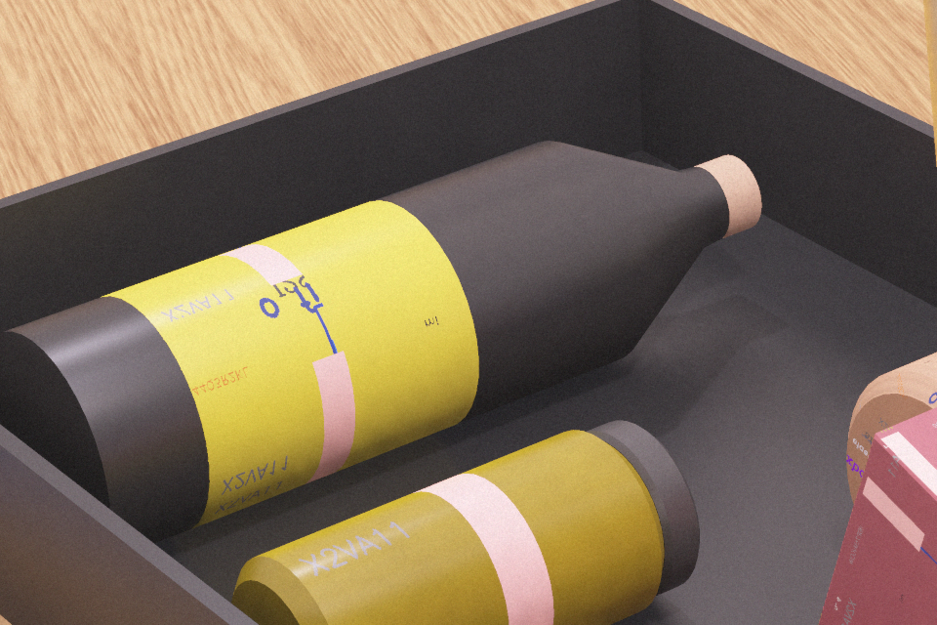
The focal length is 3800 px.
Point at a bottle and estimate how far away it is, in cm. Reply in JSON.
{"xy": [360, 329], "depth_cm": 134.1}
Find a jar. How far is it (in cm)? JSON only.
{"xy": [498, 544], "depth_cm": 123.2}
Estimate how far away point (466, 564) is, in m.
1.225
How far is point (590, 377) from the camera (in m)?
1.445
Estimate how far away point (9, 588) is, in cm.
130.6
